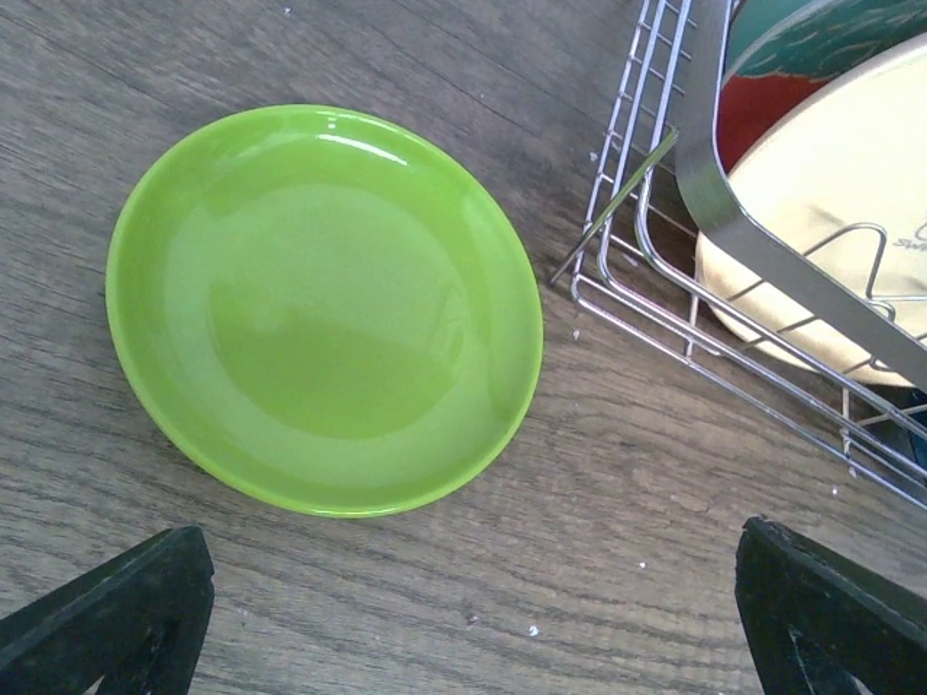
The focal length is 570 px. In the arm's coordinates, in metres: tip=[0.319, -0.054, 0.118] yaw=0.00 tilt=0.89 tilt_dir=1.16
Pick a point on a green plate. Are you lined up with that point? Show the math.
Green plate: pixel (323, 304)
Where the gripper would land, going straight down: (328, 561)
Offset right in the image ≈ -0.009 m
Offset up in the image ≈ 0.090 m
Image right, in the arm's axes = (cos(yaw), sin(yaw)) = (cos(0.00), sin(0.00)) = (1.000, 0.000)
Image up, in the arm's axes = (-sin(yaw), cos(yaw)) = (0.000, 1.000)
Move = offset right × image right + offset up × image up = -0.009 × (1.000, 0.000) + 0.090 × (0.000, 1.000) = (-0.009, 0.090) m
Target = tip + move = (0.319, -0.054) + (-0.009, 0.090) = (0.310, 0.036) m
Length of the move = √((-0.009)² + 0.090²) = 0.090 m
Lined up (within 0.02 m)? 0.090 ≥ 0.02, so no
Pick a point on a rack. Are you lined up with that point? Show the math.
Rack: pixel (629, 267)
Where the gripper would land, going straight down: (328, 561)
Offset right in the image ≈ 0.140 m
Offset up in the image ≈ 0.140 m
Image right, in the arm's axes = (cos(yaw), sin(yaw)) = (cos(0.00), sin(0.00)) = (1.000, 0.000)
Image up, in the arm's axes = (-sin(yaw), cos(yaw)) = (0.000, 1.000)
Move = offset right × image right + offset up × image up = 0.140 × (1.000, 0.000) + 0.140 × (0.000, 1.000) = (0.140, 0.140) m
Target = tip + move = (0.319, -0.054) + (0.140, 0.140) = (0.459, 0.086) m
Length of the move = √(0.140² + 0.140²) = 0.198 m
Lined up (within 0.02 m)? 0.198 ≥ 0.02, so no
